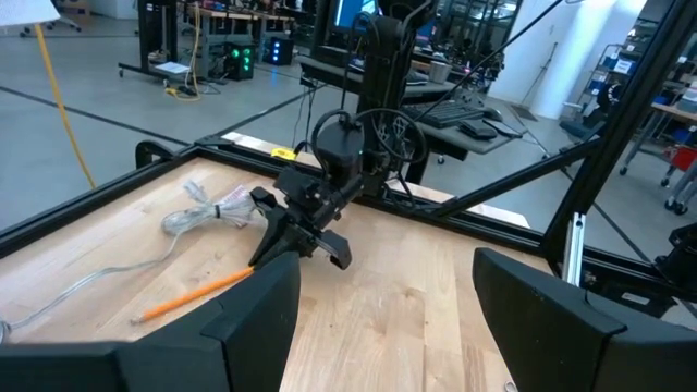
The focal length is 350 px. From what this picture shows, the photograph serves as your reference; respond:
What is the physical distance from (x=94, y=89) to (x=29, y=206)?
2.16m

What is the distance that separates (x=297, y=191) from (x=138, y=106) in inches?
138.89

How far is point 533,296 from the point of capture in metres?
0.08

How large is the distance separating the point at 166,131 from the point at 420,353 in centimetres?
310.5

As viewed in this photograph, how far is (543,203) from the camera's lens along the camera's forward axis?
3218 millimetres

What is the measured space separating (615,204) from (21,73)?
242.01 inches

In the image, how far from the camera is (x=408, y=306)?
0.47m

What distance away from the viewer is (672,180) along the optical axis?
458.1cm

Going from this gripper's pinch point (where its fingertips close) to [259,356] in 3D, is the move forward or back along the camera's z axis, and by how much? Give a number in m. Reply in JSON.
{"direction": "back", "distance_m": 0.036}

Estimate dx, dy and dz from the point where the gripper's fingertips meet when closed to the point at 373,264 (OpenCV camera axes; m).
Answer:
(0.023, 0.079, 0.427)

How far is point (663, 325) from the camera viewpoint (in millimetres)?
61

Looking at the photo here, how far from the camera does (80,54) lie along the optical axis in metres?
4.34

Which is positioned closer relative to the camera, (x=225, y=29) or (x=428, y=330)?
(x=428, y=330)

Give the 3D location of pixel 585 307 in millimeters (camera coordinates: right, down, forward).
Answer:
(45, 21, 67)

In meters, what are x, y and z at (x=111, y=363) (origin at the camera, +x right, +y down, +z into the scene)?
(-0.024, 0.017, 0.036)

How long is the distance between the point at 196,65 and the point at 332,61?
3.73 m

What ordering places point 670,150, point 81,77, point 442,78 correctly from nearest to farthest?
point 442,78, point 81,77, point 670,150

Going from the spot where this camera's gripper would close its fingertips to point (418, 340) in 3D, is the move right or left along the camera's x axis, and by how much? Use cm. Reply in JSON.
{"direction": "right", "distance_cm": 7.1}

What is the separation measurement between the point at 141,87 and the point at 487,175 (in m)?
3.72

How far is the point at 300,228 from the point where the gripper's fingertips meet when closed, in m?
0.36

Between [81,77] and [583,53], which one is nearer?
[81,77]

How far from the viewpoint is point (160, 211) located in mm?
535

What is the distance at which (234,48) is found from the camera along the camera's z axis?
15.628 ft

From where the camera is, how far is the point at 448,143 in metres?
1.08

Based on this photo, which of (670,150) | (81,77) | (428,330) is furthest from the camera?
(670,150)

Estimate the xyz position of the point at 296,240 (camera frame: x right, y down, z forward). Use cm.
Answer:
(-7.1, 5.3, 46.2)

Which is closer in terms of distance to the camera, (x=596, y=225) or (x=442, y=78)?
(x=442, y=78)
